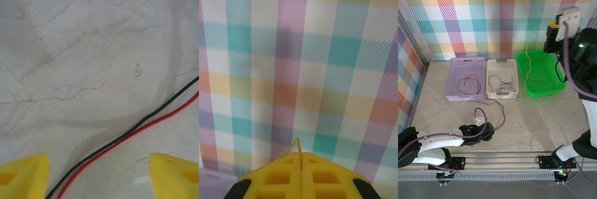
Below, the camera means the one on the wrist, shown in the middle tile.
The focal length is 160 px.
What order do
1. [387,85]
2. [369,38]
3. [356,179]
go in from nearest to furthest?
1. [356,179]
2. [369,38]
3. [387,85]

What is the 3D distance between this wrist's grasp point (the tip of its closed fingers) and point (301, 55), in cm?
47.6

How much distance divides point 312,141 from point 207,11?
0.591 m

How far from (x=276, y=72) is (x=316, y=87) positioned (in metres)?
0.148

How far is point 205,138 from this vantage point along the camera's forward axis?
741mm

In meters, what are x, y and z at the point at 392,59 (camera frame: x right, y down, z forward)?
(0.285, -0.120, 0.488)

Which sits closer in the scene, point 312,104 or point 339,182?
point 339,182

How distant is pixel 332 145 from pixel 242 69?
0.441 metres

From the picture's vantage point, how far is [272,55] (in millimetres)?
550

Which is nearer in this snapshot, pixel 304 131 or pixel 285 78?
pixel 285 78

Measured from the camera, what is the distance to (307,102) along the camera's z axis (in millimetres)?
587

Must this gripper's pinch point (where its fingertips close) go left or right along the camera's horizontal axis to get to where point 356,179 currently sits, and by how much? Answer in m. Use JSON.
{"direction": "right", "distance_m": 0.021}

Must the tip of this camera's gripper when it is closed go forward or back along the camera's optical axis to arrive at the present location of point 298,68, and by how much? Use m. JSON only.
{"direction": "forward", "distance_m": 0.457}

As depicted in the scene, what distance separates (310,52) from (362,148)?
15.86 inches

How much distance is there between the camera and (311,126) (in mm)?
618

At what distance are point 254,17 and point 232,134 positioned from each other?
47.5 centimetres

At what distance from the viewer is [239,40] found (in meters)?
0.553

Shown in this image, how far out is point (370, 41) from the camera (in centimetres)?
48.2

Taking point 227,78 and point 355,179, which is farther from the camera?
point 227,78

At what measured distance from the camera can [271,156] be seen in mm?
706

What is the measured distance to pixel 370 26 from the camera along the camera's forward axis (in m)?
0.469

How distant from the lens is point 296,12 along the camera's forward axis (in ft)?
1.613

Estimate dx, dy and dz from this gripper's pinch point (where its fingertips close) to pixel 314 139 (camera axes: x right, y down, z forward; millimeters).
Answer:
(59, 119, 543)

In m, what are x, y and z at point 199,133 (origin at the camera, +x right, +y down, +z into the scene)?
(-0.450, 0.156, 0.738)

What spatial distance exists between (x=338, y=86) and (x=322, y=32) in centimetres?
17.9

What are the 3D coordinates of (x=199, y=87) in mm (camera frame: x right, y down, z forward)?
(-400, -48, 652)

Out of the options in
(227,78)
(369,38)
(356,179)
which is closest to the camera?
(356,179)
